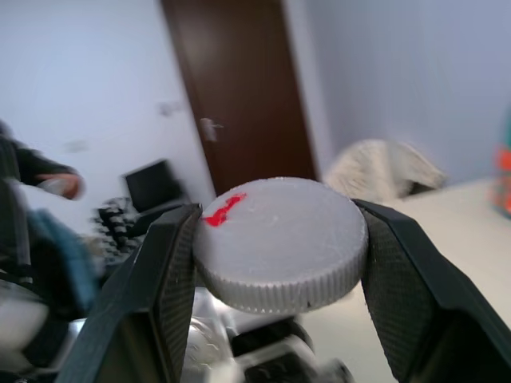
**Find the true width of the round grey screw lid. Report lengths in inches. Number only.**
1.9

